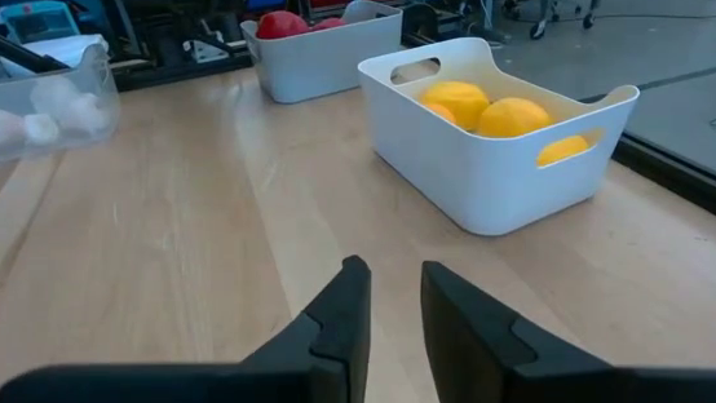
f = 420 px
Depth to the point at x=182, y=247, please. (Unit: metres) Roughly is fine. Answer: ~0.32 metres
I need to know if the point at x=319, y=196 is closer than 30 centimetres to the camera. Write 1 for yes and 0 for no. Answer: 0
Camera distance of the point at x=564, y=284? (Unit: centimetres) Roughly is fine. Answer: ~25 centimetres
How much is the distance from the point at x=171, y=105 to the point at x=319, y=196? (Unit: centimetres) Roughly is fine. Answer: ~33 centimetres
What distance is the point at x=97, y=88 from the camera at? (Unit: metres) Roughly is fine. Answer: ~0.48 metres
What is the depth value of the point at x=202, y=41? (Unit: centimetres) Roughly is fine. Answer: ~68 centimetres
